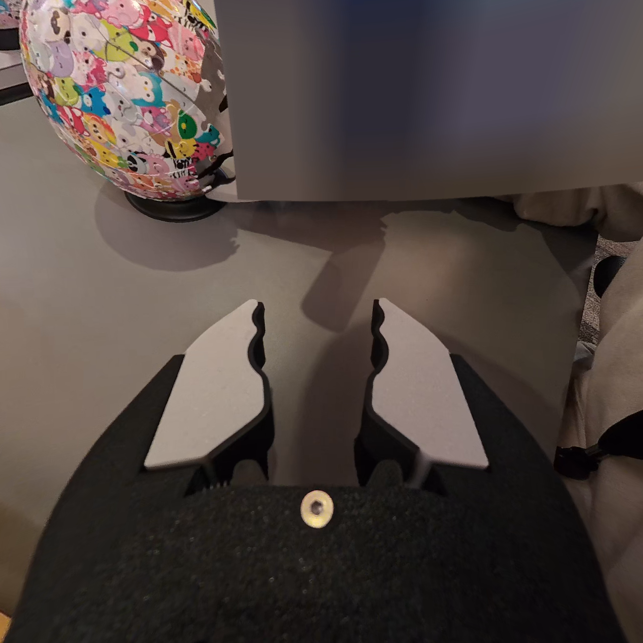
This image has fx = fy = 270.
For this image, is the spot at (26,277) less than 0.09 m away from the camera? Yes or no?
no
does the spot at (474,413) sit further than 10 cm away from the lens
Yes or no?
no
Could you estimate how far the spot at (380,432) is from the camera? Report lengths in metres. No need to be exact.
about 0.07 m
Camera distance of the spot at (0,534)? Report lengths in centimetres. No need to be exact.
about 14 cm
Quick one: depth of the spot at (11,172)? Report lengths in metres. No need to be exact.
about 0.23 m
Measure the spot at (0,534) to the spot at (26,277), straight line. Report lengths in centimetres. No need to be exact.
about 16 cm
